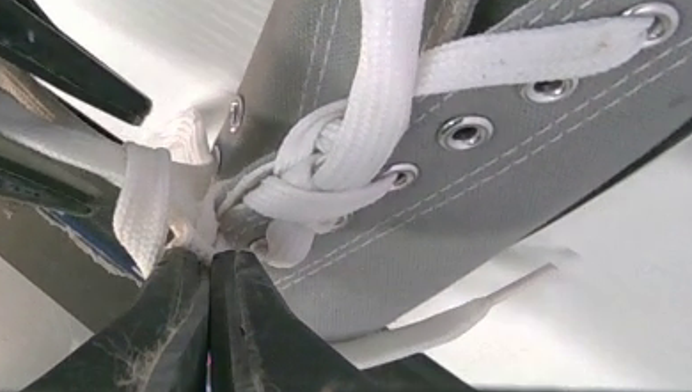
Query: Camera-to-point at (x=94, y=360) range in centimeters? Just the number.
Result: 8.5
Query: The point at (x=575, y=114) or the point at (x=543, y=339), farther from camera?
Result: point at (x=543, y=339)
Query: Looking at this photo, would you say the point at (x=529, y=128) is nearer to the camera than the point at (x=552, y=350)? Write 1 for yes and 0 for no.
Result: 1
Query: What's the camera's distance to the point at (x=286, y=217) in centimeters? Just the number.
Result: 14.8
